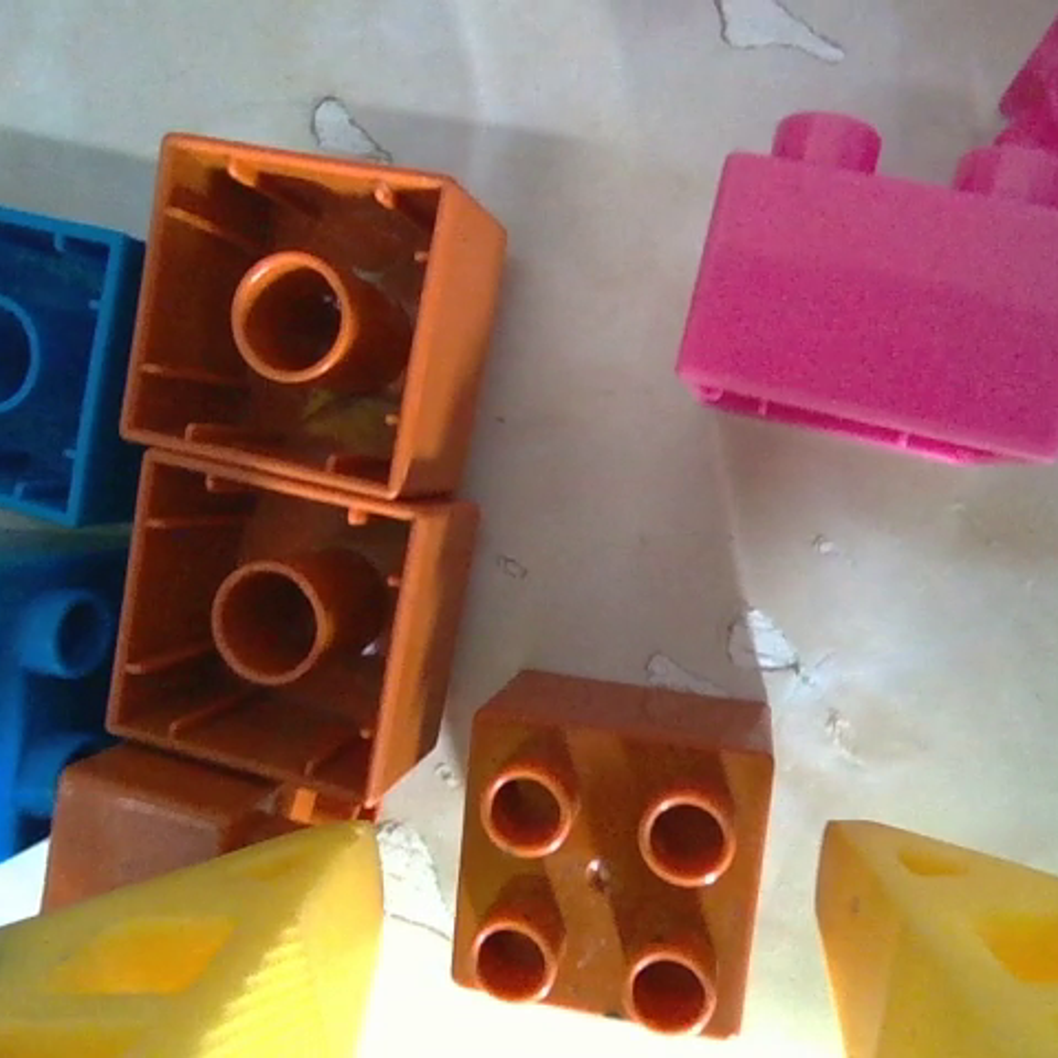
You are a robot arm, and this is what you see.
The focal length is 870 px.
Q1. If the arm picks up objects in order from the right of the image to the left, which does it grab first, the four-stud orange lego at [607, 849] or the magenta brick at [893, 309]?
A1. The magenta brick

Q2. If the camera image is displayed rotated a half-turn, which side, right or left, would the magenta brick at [893, 309] be on relative to the four-stud orange lego at [607, 849]?
A2. Left

